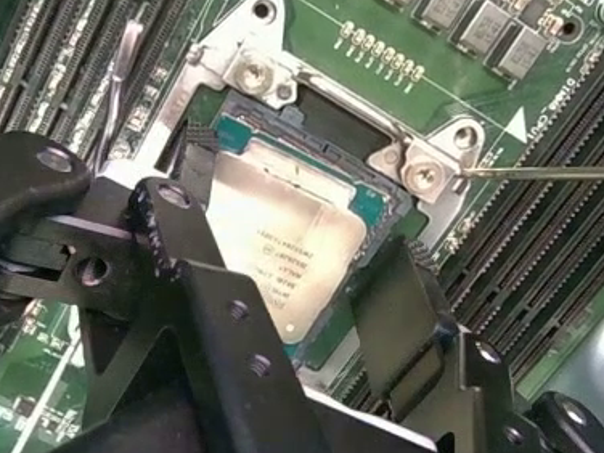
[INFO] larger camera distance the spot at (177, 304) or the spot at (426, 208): The spot at (426, 208).
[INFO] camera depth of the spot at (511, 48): 14.6 cm.
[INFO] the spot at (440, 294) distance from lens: 13.9 cm.
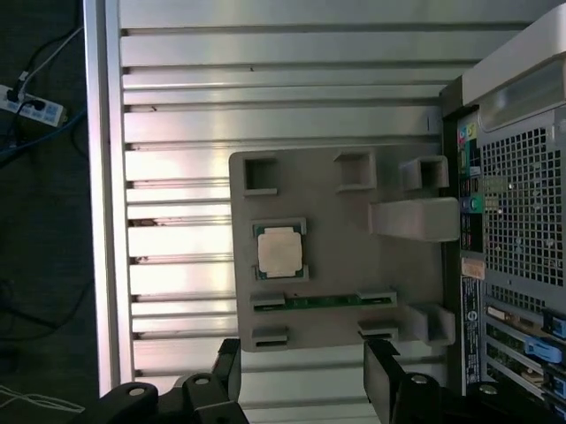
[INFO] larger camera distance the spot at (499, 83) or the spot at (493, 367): The spot at (493, 367).
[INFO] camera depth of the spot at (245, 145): 36.6 cm.
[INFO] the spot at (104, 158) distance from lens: 36.2 cm.
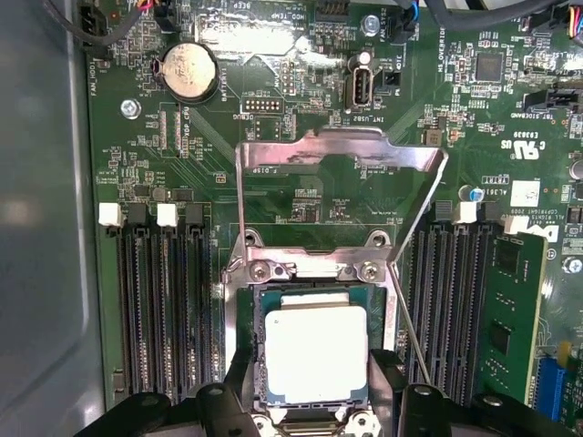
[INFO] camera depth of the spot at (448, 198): 15.9 cm.
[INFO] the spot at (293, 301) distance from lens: 15.3 cm.
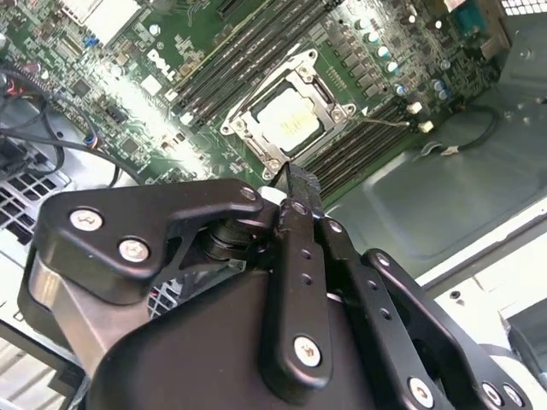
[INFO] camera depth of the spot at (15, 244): 25.1 cm.
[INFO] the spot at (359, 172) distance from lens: 32.1 cm.
